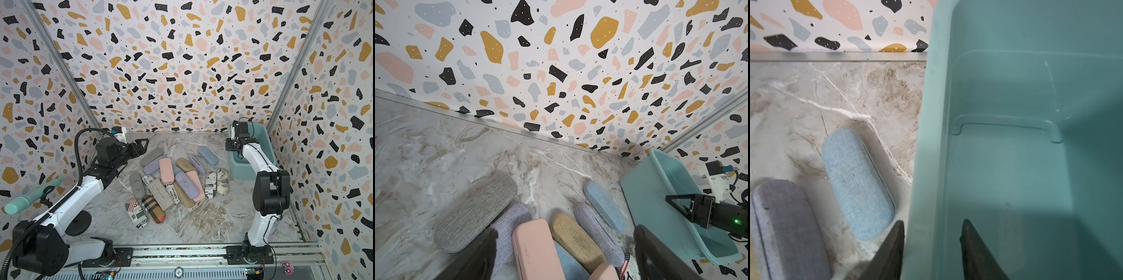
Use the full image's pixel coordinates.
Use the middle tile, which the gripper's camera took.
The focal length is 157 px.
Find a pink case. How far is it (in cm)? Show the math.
Pixel: (534, 249)
Opposite edges: (515, 259), (555, 248)
Span in pixels = √((555 − 515)² + (259 − 248)²) = 41 px
Actual span ≈ 7.3 cm
Depth = focal length × actual span / span in pixels = 157 × 7.3 / 41 = 28.0 cm
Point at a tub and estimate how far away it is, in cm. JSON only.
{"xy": [648, 194], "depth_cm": 49.0}
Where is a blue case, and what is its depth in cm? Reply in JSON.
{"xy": [604, 206], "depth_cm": 45.8}
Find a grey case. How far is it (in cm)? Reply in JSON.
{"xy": [476, 213], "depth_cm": 28.1}
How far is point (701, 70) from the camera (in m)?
0.483
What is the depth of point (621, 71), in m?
0.440
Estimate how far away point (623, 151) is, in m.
0.754
